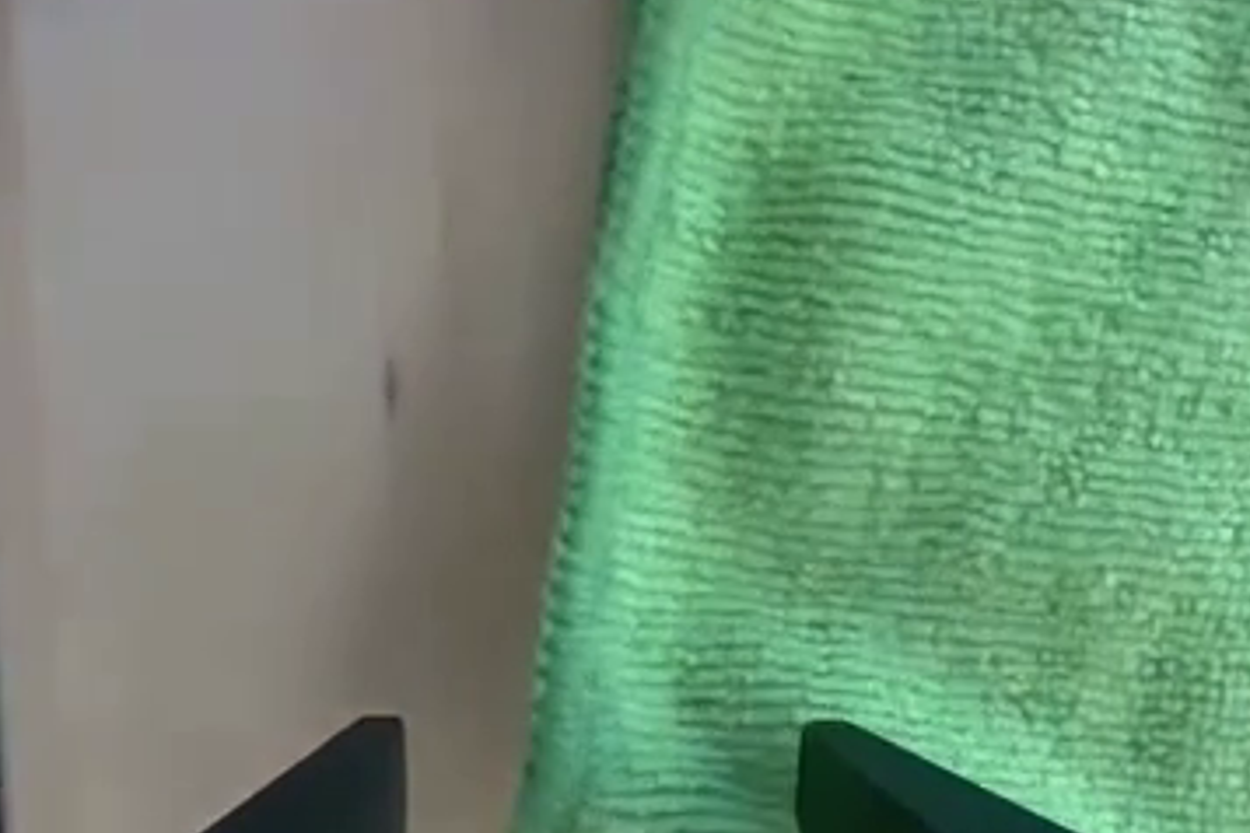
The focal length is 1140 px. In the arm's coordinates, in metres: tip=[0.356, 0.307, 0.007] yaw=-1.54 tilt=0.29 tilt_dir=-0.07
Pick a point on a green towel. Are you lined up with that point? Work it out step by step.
Green towel: at (1111, 425)
Spot straight below the gripper: (634, 766)
Gap right in the picture: about 0.051 m
Gap up in the picture: about 0.033 m
Picture right, in the arm's axes = (cos(yaw), sin(yaw)) = (cos(-1.54), sin(-1.54)) = (0.031, -1.000)
Picture up, in the arm's axes = (-sin(yaw), cos(yaw)) = (1.000, 0.031)
Move = gap right * picture right + gap up * picture up = 0.051 * (0.031, -1.000) + 0.033 * (1.000, 0.031) = (0.035, -0.050) m
Goal = tip + move = (0.356, 0.307) + (0.035, -0.050) = (0.391, 0.257) m
Distance to move = sqrt(0.035^2 + (-0.050)^2) = 0.061 m
Lined up (within 0.02 m)? 0.061 >= 0.02, so no
